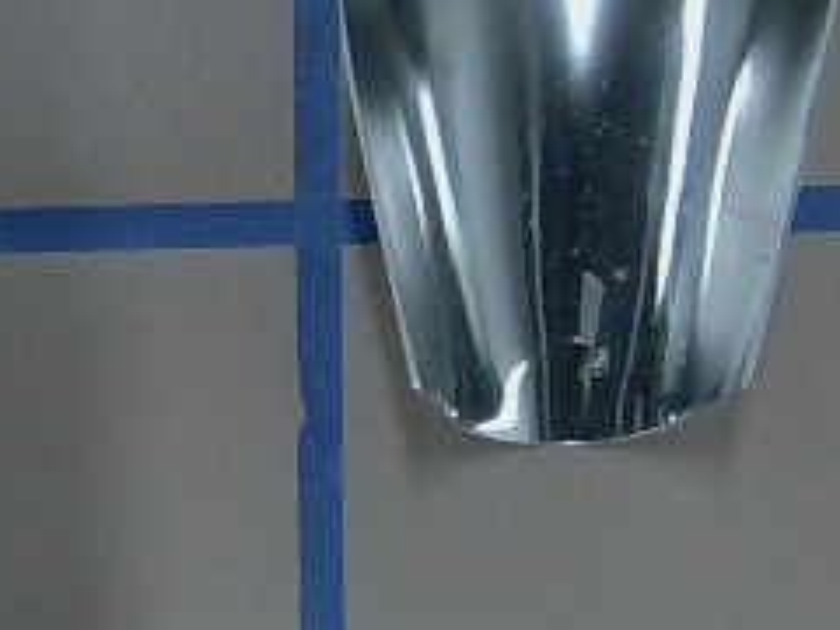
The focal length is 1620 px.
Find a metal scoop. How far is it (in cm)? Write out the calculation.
Location: (586, 57)
Edges: (344, 24), (831, 24)
Span in pixels = 831 - 344 = 487 px
Actual span ~ 9.5 cm
Distance from the camera = focal length * actual span / span in pixels = 1620 * 9.5 / 487 = 31.6 cm
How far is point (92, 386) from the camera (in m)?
0.36
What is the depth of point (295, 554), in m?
0.36
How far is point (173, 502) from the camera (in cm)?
36.1
